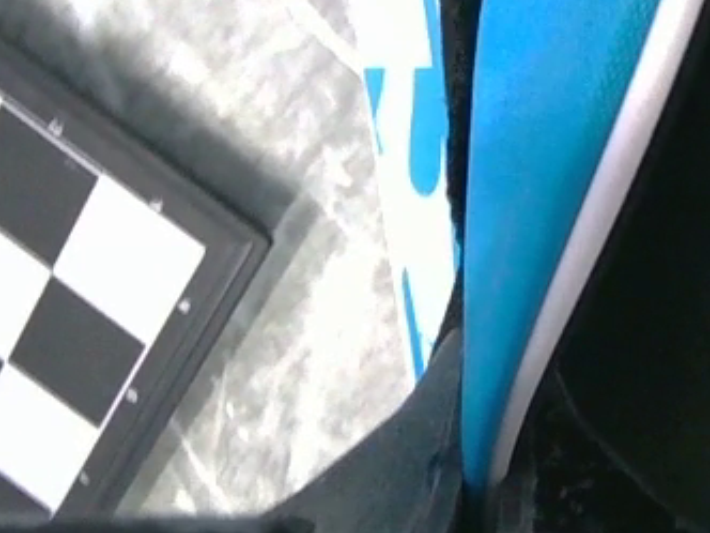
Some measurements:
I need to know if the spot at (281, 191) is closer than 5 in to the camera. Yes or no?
no
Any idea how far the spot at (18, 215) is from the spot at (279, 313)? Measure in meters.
Best guess: 0.078 m.
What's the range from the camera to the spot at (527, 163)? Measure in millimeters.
Estimated at 88 mm.
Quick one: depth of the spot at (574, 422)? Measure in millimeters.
Depth: 99 mm.
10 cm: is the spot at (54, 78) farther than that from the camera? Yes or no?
yes
